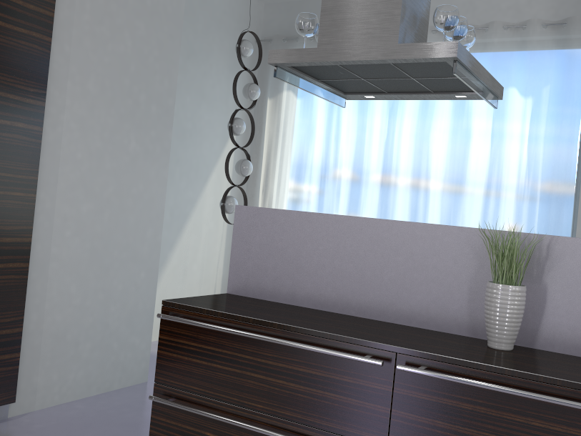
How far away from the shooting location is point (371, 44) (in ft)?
9.59

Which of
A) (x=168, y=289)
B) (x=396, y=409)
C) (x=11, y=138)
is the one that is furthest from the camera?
(x=168, y=289)

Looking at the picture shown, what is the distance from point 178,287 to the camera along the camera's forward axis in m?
6.05

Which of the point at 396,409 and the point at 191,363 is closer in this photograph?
the point at 396,409

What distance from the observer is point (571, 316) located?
7.80ft

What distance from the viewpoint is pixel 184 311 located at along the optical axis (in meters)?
2.74

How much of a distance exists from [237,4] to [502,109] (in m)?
2.85

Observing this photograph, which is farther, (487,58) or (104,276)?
(487,58)

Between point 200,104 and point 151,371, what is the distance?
2.57m

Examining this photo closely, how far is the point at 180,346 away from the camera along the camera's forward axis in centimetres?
274

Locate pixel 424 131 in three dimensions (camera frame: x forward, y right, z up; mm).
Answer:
(5786, 1232, 793)

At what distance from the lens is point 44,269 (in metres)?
3.71

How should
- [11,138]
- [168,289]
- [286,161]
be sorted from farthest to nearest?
[286,161]
[168,289]
[11,138]

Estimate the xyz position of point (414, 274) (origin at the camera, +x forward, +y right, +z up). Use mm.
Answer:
(2705, 534, -241)

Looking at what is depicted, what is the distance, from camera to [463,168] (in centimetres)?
559

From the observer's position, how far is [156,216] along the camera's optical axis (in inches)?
176

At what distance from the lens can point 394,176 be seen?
5.93 meters

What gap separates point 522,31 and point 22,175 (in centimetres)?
416

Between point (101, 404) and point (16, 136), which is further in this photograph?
point (101, 404)

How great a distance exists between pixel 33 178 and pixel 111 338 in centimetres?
124

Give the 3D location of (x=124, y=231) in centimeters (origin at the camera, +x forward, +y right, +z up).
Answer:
(422, -109, -9)

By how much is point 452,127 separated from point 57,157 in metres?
3.40

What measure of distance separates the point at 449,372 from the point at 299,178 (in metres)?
4.42
